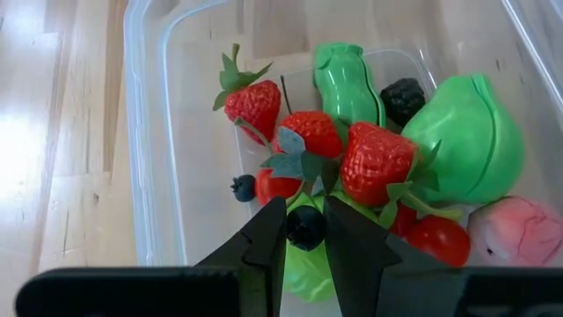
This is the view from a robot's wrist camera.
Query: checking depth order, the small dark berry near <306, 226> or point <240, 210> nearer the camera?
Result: That's the small dark berry near <306, 226>.
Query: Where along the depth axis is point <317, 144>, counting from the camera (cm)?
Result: Approximately 12.5 centimetres.
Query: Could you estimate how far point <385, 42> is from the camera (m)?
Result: Its depth is about 0.180 metres.
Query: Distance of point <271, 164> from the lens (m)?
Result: Point <271, 164> sits about 0.129 metres away.
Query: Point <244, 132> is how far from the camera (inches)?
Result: Roughly 6.6 inches from the viewpoint.
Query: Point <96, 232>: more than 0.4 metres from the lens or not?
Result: No
